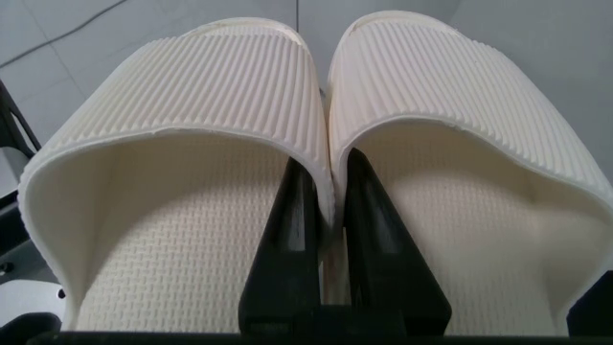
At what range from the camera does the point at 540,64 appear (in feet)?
1.11

